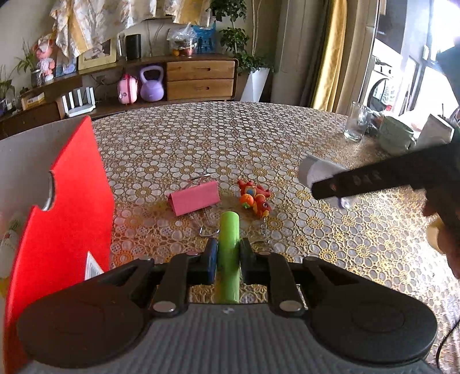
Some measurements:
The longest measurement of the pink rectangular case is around 0.052 metres.
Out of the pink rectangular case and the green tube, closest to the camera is the green tube.
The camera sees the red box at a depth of 0.104 metres.
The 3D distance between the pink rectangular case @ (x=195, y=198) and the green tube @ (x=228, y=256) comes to 0.097 metres.
